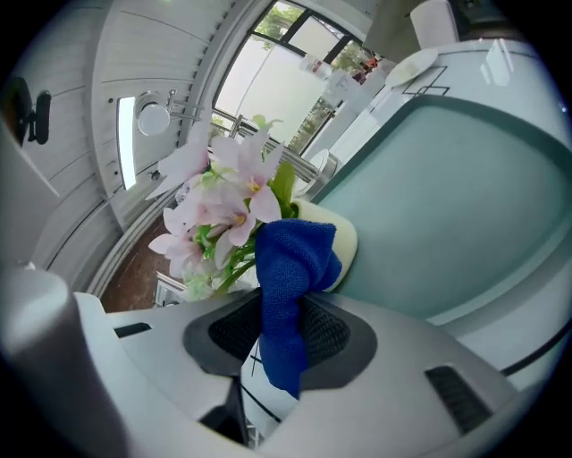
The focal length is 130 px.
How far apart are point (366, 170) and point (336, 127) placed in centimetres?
253.5

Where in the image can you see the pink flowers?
(224, 209)

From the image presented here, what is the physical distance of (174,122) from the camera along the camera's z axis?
173.7 centimetres

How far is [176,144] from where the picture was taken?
2203 mm

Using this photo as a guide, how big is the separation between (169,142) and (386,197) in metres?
3.371

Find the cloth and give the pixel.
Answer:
[295, 255]

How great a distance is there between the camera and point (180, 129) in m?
2.015

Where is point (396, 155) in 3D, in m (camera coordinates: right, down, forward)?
(0.159, -0.096, 0.145)

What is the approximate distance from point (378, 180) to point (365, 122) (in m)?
0.168

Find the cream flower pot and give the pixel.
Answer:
(347, 241)

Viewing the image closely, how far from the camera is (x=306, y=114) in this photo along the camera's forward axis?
214.8 cm

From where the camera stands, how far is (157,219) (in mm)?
2261

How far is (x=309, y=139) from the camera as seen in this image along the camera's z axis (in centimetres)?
247.6

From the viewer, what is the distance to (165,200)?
2348 millimetres

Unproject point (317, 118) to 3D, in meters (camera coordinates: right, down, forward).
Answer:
(0.664, -2.030, 2.183)

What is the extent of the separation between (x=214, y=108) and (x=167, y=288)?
3200mm

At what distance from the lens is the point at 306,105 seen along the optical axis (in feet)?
6.656
